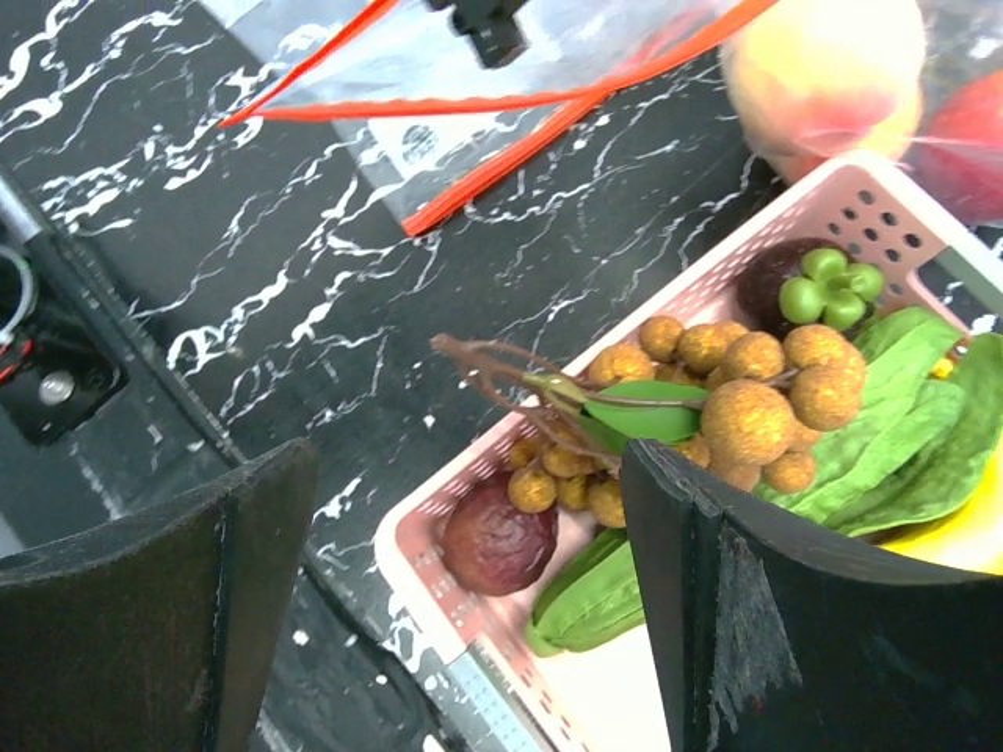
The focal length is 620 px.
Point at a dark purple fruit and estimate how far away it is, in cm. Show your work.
Pixel: (499, 547)
Opposite edges: (455, 509), (543, 569)
Apparent size = sqrt((543 - 455)^2 + (569 - 509)^2) = 107 px
Real size: about 5.1 cm
Distance = focal length * real size / apparent size = 620 * 5.1 / 107 = 29.6 cm
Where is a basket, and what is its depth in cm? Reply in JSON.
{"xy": [858, 202], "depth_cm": 29.9}
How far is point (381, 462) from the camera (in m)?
0.355
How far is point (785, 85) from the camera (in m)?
0.258
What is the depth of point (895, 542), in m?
0.267
